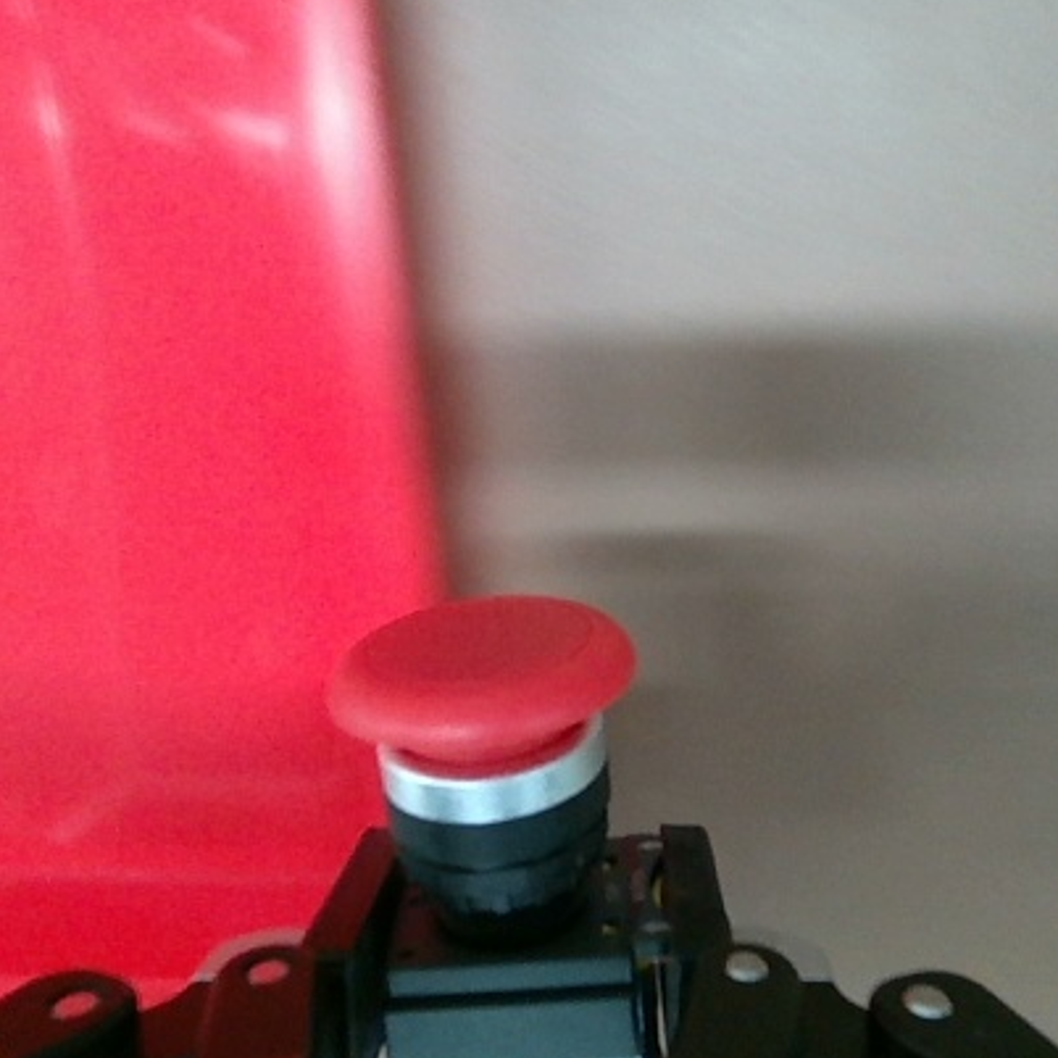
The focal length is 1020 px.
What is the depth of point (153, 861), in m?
0.266
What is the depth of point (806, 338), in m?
0.215
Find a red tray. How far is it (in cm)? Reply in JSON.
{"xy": [88, 488], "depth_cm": 24.0}
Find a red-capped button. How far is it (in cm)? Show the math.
Pixel: (477, 682)
Edges: (331, 703), (635, 660)
Apparent size = sqrt((635 - 331)^2 + (703 - 660)^2) = 307 px
Physical size: about 3.9 cm
Depth = focal length * physical size / apparent size = 1020 * 3.9 / 307 = 13.0 cm
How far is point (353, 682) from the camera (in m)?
0.129
